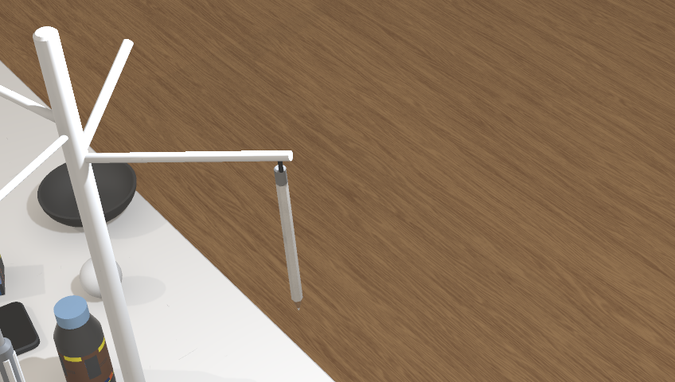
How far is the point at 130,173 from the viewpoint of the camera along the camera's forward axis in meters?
1.452

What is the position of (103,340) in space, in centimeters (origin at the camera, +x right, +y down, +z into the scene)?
(-21.4, 13.6, 120.9)

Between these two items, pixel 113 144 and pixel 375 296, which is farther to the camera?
pixel 113 144

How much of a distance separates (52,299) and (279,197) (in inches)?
21.73

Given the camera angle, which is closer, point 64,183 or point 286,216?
point 286,216

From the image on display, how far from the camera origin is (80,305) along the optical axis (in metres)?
1.185

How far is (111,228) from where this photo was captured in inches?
56.15

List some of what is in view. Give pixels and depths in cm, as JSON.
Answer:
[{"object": "bottle", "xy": [81, 342], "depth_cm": 118.7}, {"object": "pencil", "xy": [288, 235], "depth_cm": 88.7}]

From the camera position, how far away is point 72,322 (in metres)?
1.177

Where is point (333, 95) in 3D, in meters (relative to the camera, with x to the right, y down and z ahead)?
(-0.009, -0.203, 2.795)

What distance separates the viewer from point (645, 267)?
2.323 metres

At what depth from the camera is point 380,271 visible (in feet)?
7.766

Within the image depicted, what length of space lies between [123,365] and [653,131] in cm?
179.0

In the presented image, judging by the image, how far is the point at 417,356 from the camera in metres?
2.204

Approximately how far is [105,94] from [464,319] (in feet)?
4.639

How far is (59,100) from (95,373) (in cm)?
41.6

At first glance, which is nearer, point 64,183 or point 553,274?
point 64,183

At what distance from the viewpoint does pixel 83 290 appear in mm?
1353
